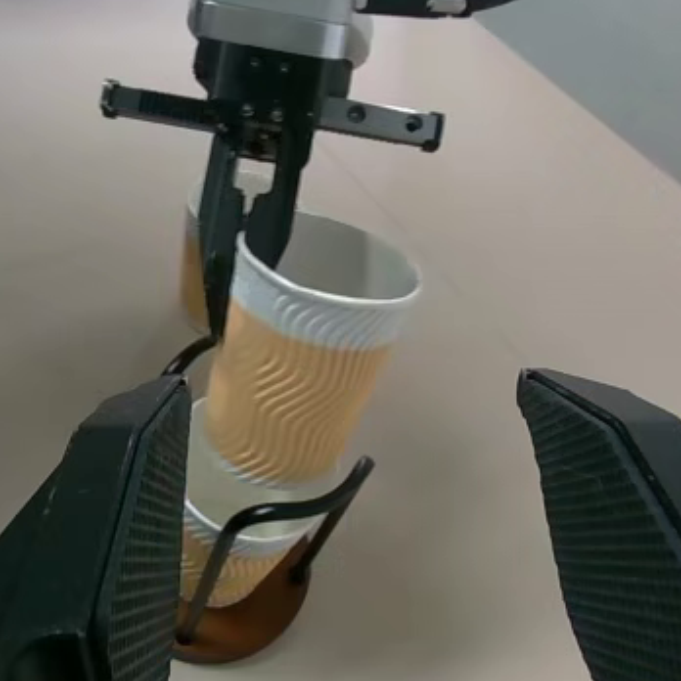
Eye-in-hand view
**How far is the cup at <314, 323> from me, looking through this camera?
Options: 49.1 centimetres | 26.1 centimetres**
26.1 centimetres

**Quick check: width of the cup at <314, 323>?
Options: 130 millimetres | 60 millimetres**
60 millimetres

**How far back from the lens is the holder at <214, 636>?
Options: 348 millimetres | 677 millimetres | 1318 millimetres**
348 millimetres

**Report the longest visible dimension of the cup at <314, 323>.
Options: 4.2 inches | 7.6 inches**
4.2 inches

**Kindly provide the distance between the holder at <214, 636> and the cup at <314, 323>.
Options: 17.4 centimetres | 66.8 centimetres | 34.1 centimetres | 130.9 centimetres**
17.4 centimetres

